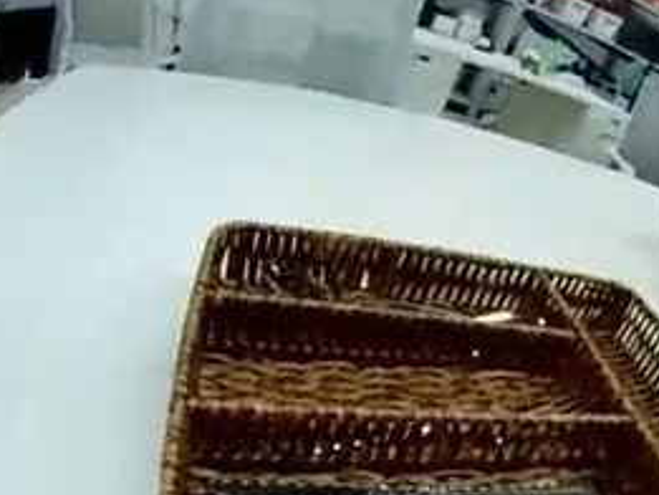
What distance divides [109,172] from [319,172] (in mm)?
243

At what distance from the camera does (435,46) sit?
2575 mm

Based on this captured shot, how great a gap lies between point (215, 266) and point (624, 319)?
33.8 cm

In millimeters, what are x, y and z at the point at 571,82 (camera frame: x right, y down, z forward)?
(1419, -1092, 2999)

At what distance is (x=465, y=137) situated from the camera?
946 millimetres

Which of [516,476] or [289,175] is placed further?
[289,175]

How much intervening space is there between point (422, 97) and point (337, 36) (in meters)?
1.63

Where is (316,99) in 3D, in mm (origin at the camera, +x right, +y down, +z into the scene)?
(-37, -261, 938)

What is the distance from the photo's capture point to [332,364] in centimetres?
32.6

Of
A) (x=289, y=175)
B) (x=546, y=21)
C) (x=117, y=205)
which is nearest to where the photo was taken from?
(x=117, y=205)

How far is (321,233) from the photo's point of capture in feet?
1.24

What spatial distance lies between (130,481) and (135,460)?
0.042 ft

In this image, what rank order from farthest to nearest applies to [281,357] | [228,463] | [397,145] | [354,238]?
1. [397,145]
2. [354,238]
3. [281,357]
4. [228,463]

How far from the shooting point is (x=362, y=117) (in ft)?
2.96

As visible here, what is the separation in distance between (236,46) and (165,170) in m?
0.53

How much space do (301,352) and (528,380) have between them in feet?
0.52

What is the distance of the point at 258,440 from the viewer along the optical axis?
0.24 m

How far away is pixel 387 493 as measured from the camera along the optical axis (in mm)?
246

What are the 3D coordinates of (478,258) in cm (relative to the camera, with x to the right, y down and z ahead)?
(11.3, 0.8, 39.5)

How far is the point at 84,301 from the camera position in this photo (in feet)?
1.13

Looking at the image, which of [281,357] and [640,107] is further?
[640,107]

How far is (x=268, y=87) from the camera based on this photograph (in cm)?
95.9

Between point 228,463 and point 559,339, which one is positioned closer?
point 228,463
